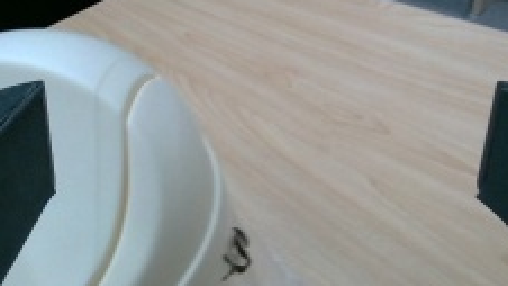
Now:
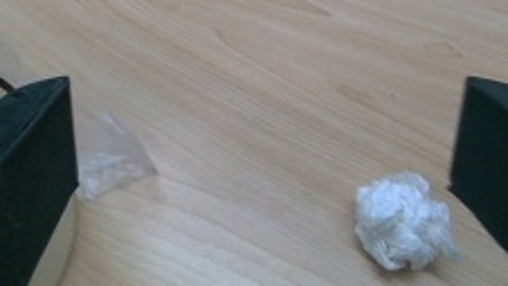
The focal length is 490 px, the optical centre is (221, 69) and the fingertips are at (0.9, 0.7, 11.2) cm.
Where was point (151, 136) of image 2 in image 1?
[314, 280]
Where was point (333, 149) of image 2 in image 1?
out of view
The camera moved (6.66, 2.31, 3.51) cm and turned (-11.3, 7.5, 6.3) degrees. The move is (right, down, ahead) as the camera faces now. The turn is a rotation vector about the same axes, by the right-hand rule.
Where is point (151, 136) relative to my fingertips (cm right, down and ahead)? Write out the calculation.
Same point in image 1: (314, 280)
Lens distortion: small
With the camera's turn undone = (314, 280) rotated by (11.3, -7.5, -6.3) degrees = (261, 164)
Shift in x = 261 - 151 = 110 px
Pixels from centre = 261 - 221 = 40 px
Depth = (focal length * move right - pixels from centre * move ahead) / shift = (490 * 6.66 - 40 * 3.51) / 110 = (3263.4 - 140.4) / 110 = 3123 / 110 = 28.4 cm
Right of the camera = (x - centre x) * depth / focal length = (151 - 221) * 28.4 / 490 = -4.1 cm
Down from the camera = (y - centre y) * depth / focal length = (136 - 69) * 28.4 / 490 = 3.9 cm
From the fingertips = (right, down, depth) - fingertips = (-4.1, 3.9, 28.4) - (0.9, 0.7, 11.2) = (-5.0, 3.2, 17.2) cm
If I closed now, would that point be between the fingertips? no
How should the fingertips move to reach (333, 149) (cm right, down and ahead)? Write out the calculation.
Same point in image 1: out of view, so can't triangulate
Depth ≈ 25.9 cm
Right of the camera = (x - centre x) * depth / focal length = (333 - 221) * 25.9 / 490 = 5.9 cm
Down from the camera = (y - centre y) * depth / focal length = (149 - 69) * 25.9 / 490 = 4.2 cm
From the fingertips = (right, down, depth) - fingertips = (5.9, 4.2, 25.9) - (0.9, 0.7, 11.2) = (5.0, 3.5, 14.7) cm
If I closed now, would that point be between the fingertips? no
